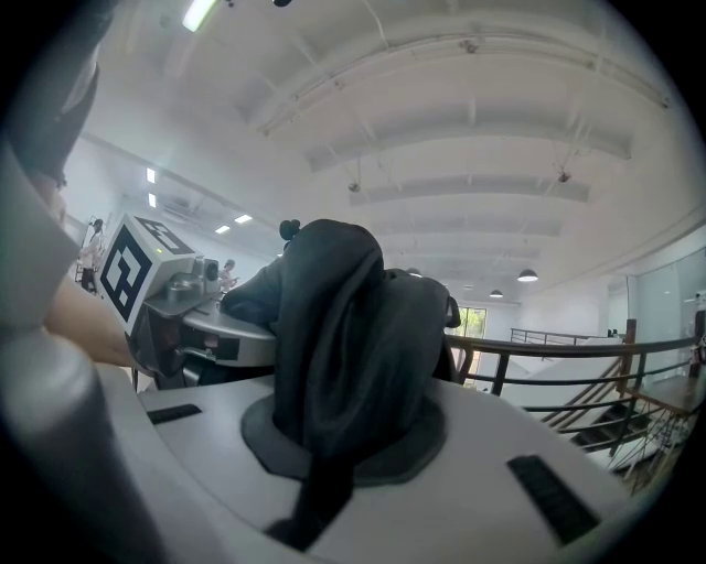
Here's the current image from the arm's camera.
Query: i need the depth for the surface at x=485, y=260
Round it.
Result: 4.4 m.
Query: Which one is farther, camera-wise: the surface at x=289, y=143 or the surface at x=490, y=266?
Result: The surface at x=490, y=266.
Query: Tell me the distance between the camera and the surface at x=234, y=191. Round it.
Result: 2.0 m.
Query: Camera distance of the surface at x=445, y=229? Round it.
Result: 4.0 m.
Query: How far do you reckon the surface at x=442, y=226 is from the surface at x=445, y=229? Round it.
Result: 0.1 m.
